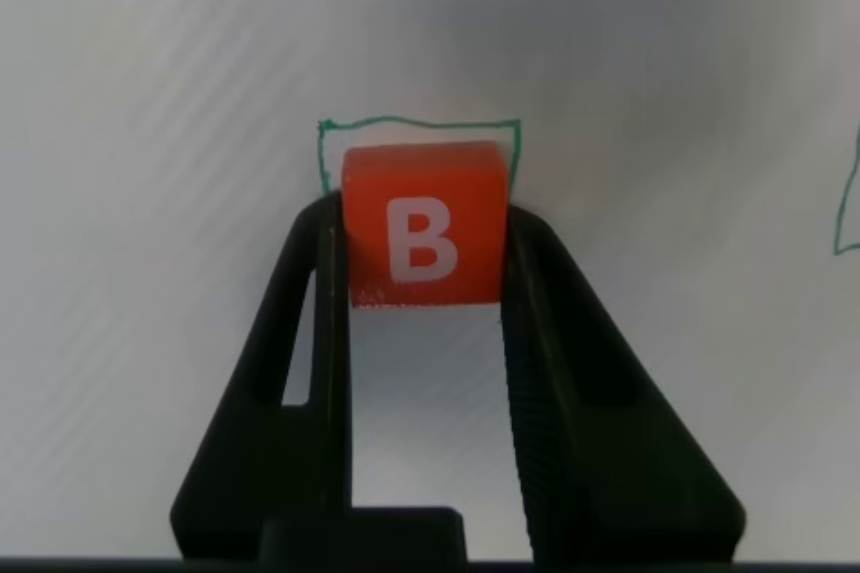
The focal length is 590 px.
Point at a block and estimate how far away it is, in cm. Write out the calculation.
Position in the image: (425, 191)
Edges: (345, 228), (504, 221)
Size in pixels = sqrt((504 - 345)**2 + (228 - 221)**2) = 159 px
True size ~ 2.9 cm
Distance from the camera = focal length * true size / size in pixels = 590 * 2.9 / 159 = 10.8 cm
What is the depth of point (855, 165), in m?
0.121
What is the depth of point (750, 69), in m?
0.112
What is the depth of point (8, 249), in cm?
12.6
